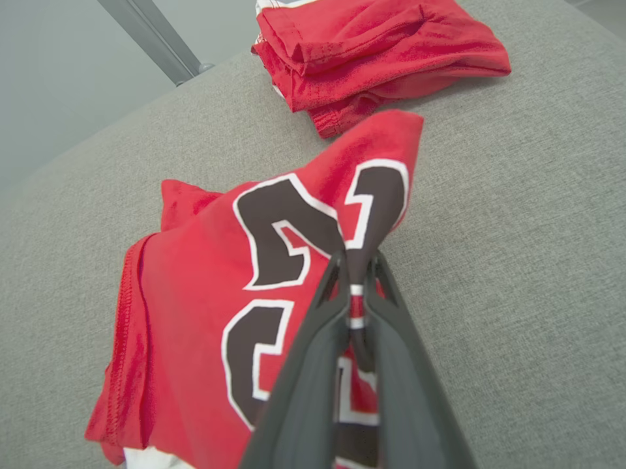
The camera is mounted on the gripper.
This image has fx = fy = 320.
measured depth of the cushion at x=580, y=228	155 mm
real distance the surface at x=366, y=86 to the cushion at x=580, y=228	151 mm
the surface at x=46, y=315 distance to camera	277 mm
